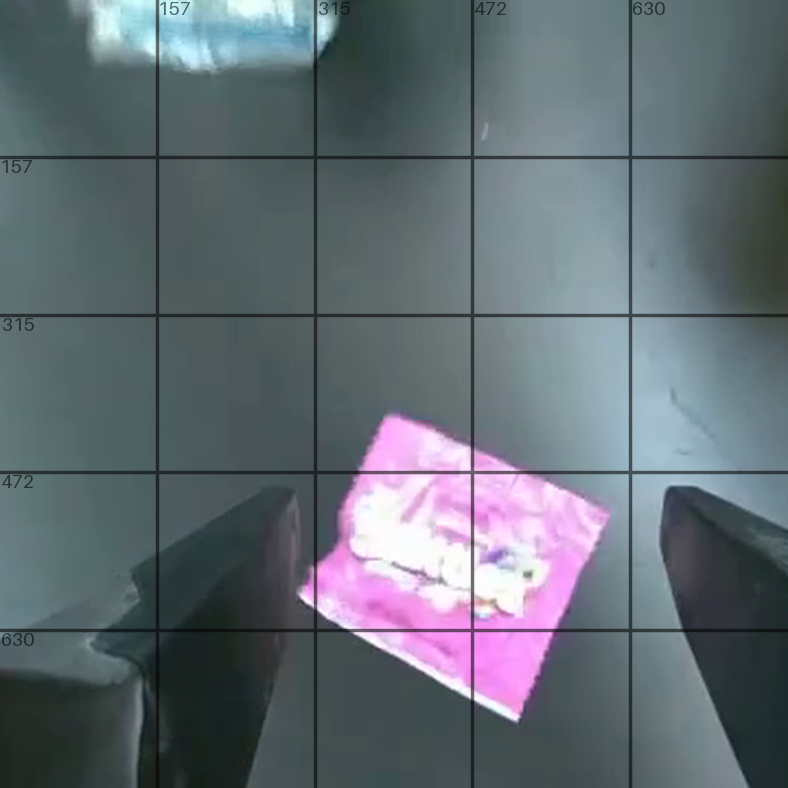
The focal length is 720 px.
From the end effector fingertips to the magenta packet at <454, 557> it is 13.4 cm.
